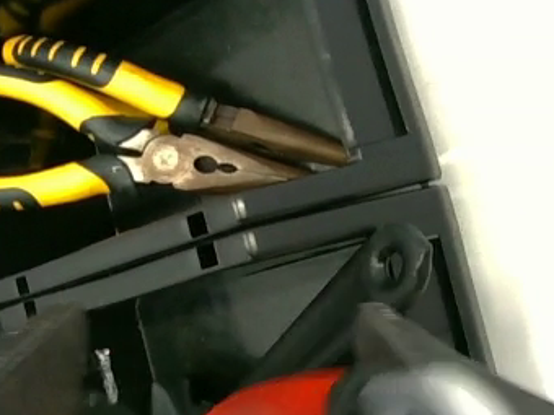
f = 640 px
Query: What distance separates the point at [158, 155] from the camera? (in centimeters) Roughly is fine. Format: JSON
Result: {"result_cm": 24}
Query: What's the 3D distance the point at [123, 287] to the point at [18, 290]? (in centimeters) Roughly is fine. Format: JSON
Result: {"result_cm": 5}
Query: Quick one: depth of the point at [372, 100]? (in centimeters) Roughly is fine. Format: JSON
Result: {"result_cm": 20}
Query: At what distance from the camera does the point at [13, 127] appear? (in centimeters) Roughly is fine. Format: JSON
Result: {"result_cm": 28}
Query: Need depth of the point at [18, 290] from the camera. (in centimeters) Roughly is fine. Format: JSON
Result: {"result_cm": 23}
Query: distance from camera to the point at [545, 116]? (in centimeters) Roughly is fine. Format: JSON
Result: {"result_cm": 21}
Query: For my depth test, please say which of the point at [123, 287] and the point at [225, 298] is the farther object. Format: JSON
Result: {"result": "point at [225, 298]"}
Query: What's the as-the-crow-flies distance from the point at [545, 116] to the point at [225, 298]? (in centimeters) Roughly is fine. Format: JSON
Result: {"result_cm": 14}
